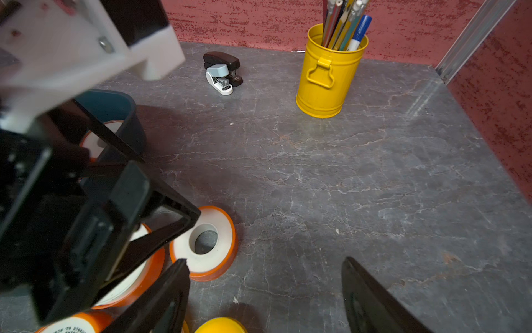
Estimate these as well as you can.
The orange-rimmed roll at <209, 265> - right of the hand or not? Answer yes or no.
no
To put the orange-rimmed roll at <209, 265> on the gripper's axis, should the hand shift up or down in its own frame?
down
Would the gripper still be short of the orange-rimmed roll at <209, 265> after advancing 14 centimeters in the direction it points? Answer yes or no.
no
